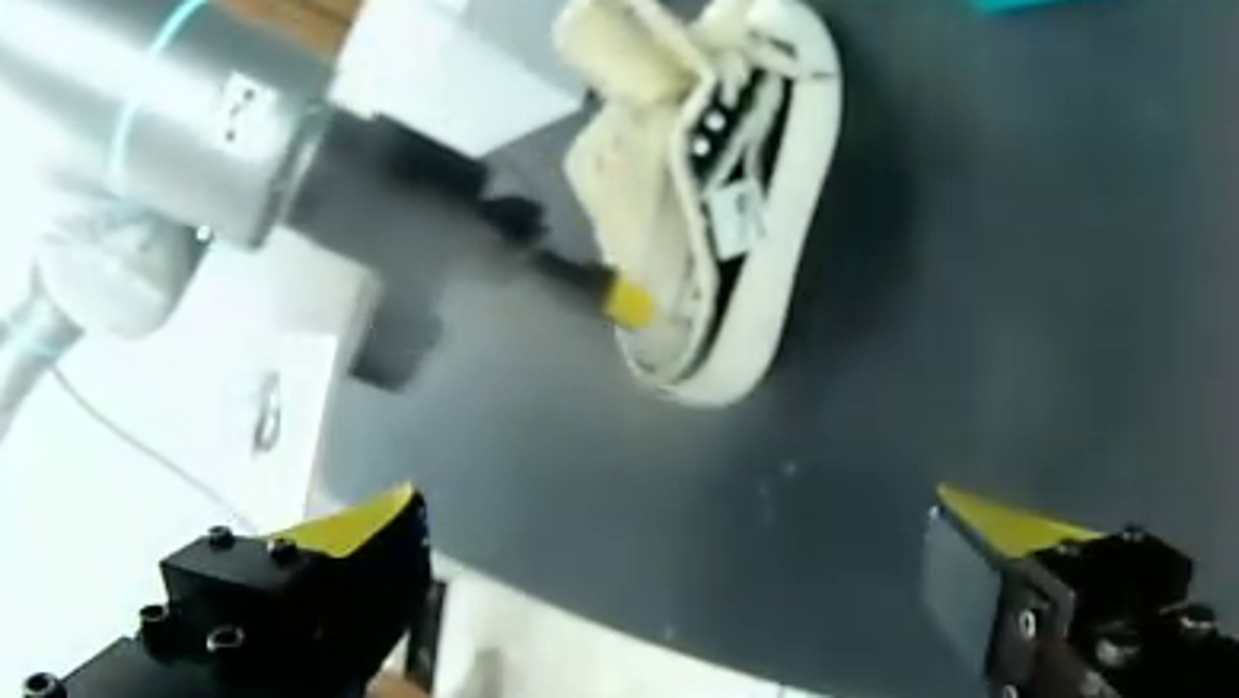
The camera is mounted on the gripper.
- Hey, how wide's the shoe at (x=702, y=157)?
- ~13.6 cm
- what is distance of the shoe at (x=702, y=157) to the camera
- ~32.6 cm
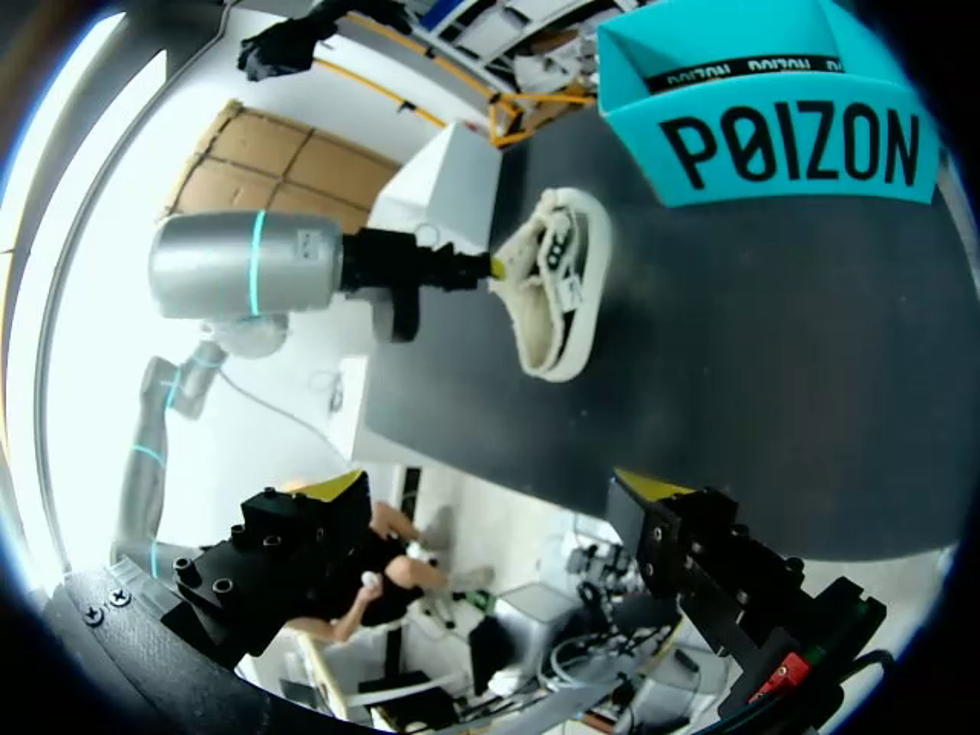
- what is distance of the shoe at (x=556, y=259) to the camera
- ~33.4 cm
